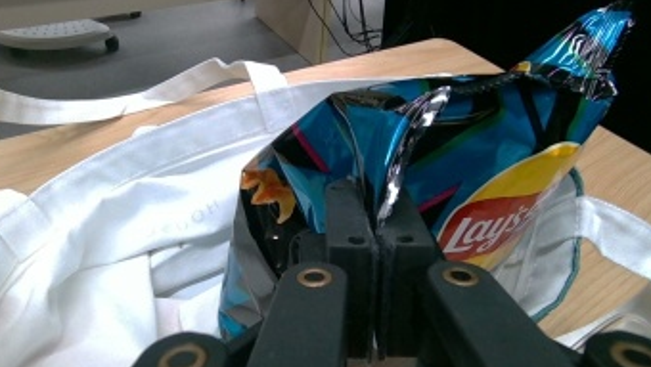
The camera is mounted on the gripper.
> Using depth, how far is the tote @ x=75, y=245 from the point at x=330, y=207 in centimetres?
roughly 19.5 cm
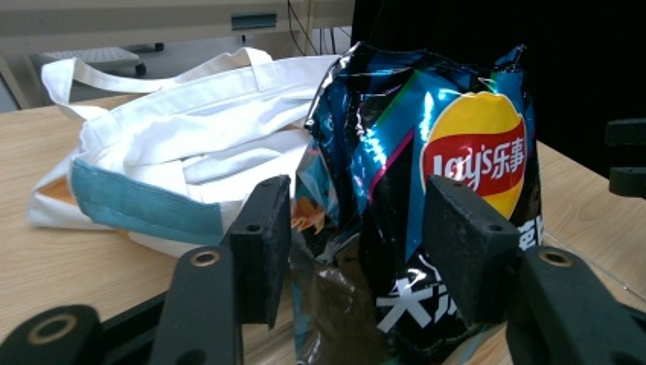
> Using depth, how far is the bag @ x=393, y=216 from the point at x=70, y=165 in centimetres?
roughly 18.2 cm
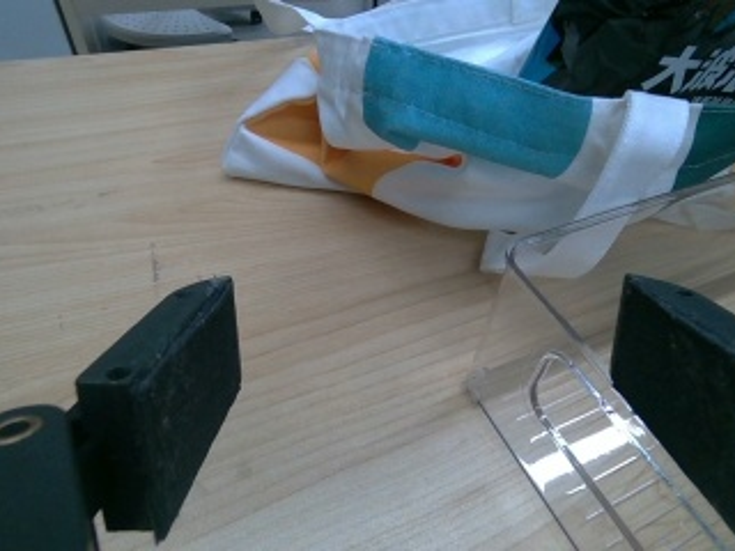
> Using depth, how far is the point at x=244, y=462 from the bag @ x=485, y=127 in centimetres?
roughly 16.0 cm
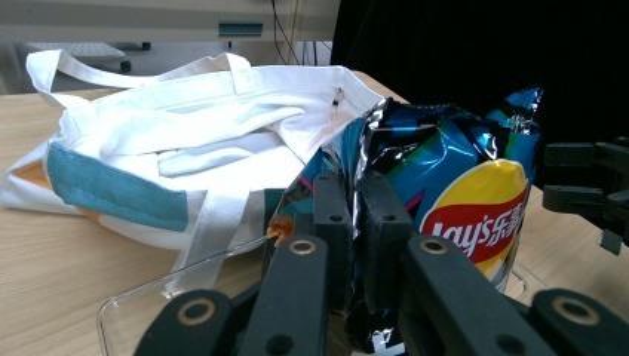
> Using depth, how far is the point at x=144, y=128 from the chip bag @ x=445, y=193 in centimetres?
roughly 32.1 cm
